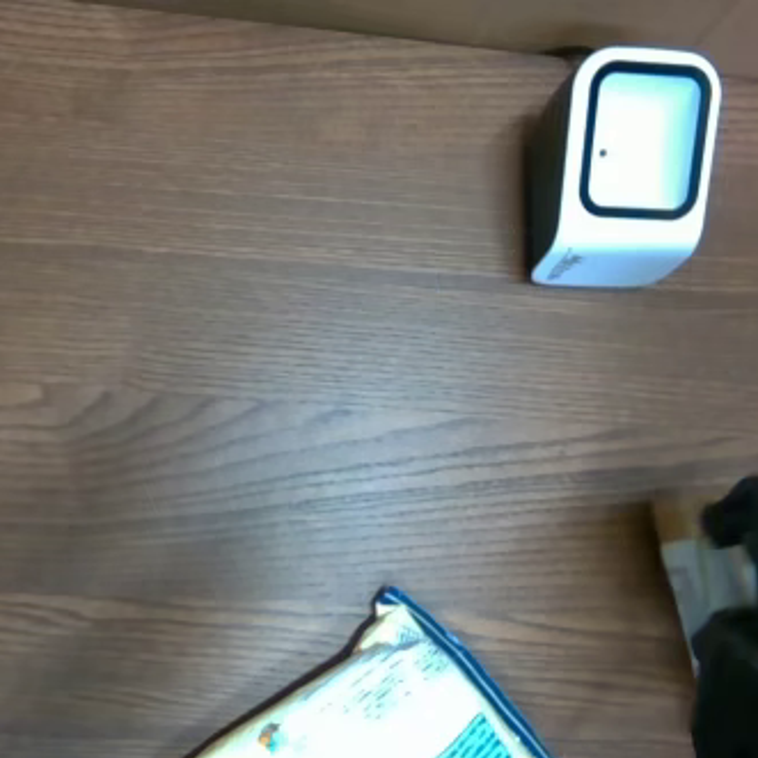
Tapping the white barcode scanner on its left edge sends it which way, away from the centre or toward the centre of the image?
Away from the centre.

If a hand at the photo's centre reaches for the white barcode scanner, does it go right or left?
Right.

